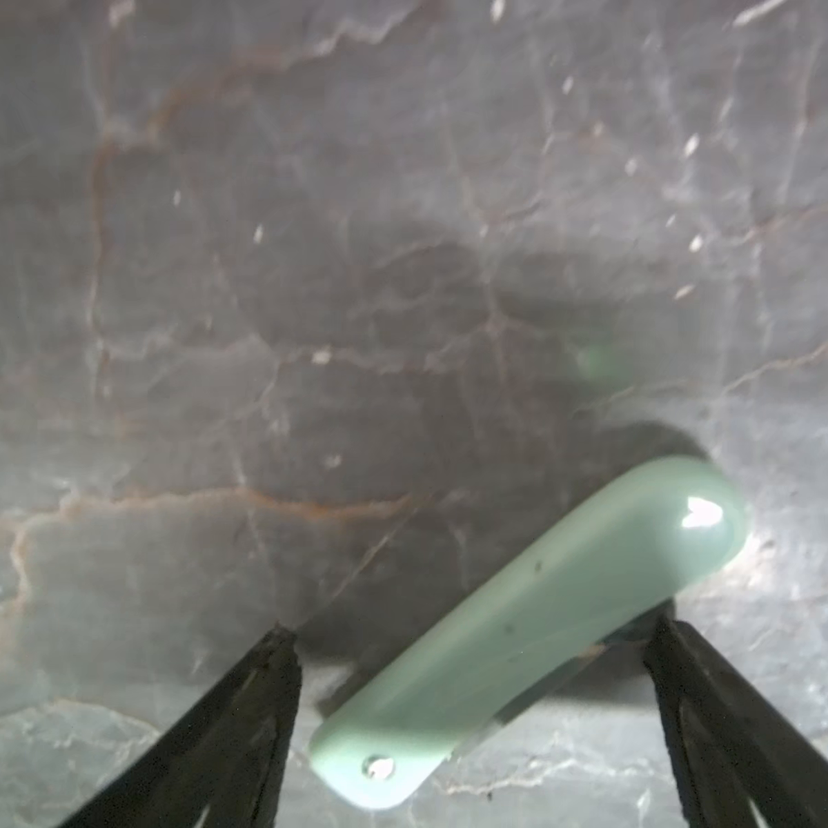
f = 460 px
the mint-teal fruit knife major axis length (mm) ... 99
